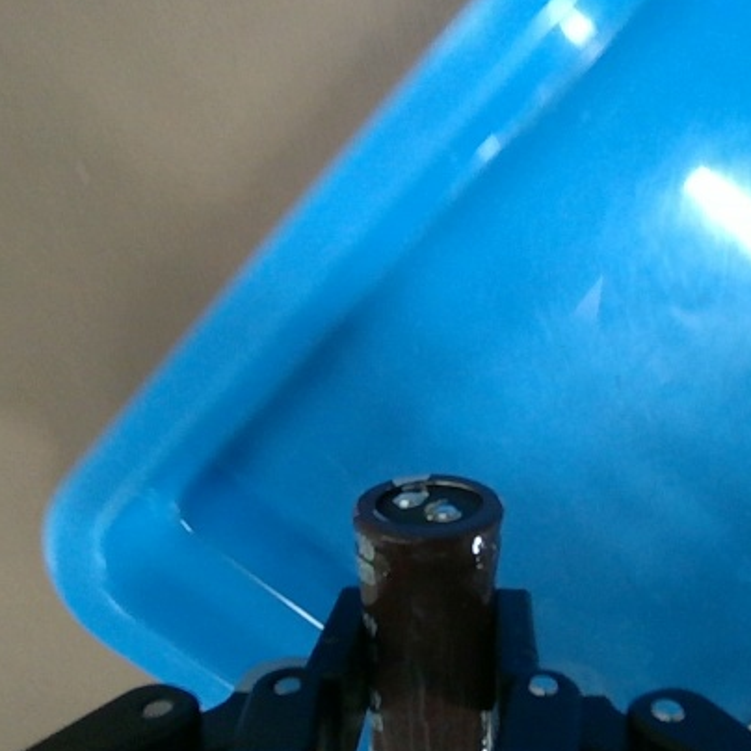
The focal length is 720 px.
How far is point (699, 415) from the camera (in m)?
0.199
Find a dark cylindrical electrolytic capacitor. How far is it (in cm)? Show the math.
Pixel: (428, 532)
Edges: (370, 639), (493, 639)
Size in the image = 493 − 370 = 123 px
Physical size ≈ 2.4 cm
Distance from the camera = focal length × physical size ÷ size in the image = 720 × 2.4 ÷ 123 = 14.0 cm
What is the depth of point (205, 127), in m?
0.174
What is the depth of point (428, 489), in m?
0.147
